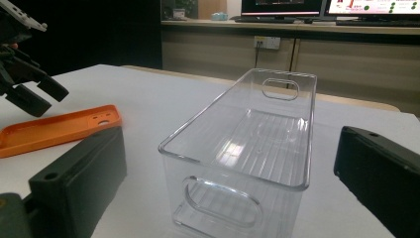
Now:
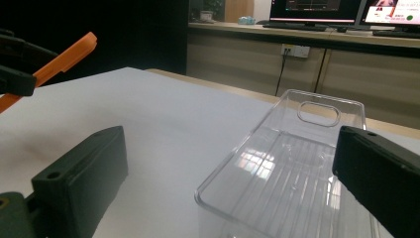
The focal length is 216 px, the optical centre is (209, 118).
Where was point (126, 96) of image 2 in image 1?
[99, 90]
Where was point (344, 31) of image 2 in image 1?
[310, 22]
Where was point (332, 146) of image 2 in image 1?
[294, 118]
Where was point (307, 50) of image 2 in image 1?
[278, 41]
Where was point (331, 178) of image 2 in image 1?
[292, 142]
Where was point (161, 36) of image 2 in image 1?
[135, 34]
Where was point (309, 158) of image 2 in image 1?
[274, 128]
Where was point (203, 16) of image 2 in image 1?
[176, 14]
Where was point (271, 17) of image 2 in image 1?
[243, 12]
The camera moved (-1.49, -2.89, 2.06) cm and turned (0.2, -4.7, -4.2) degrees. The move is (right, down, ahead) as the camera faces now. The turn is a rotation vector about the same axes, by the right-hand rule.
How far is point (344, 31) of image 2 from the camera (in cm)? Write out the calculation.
In image 1: (310, 22)
Lens distortion: small
With the camera's turn undone = (310, 22) rotated by (-0.2, 4.7, 4.2) degrees = (339, 27)
Disparity in x = 339 - 344 = -5 px, too small to triangulate
Estimated depth ~ 140.5 cm
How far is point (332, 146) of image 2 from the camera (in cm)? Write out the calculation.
In image 1: (294, 118)
Lens distortion: small
With the camera's turn undone = (294, 118) rotated by (-0.2, 4.7, 4.2) degrees = (315, 126)
Disparity in y = 126 - 146 = -20 px
Pixels from centre = 126 - 118 = 8 px
Depth = (focal length * move down - pixels from centre * move ahead) / disparity = (216 * (-2.89) - 8 * 2.06) / (-20) = (-624.24 - 16.48) / (-20) = -640.72 / (-20) = 32.0 cm
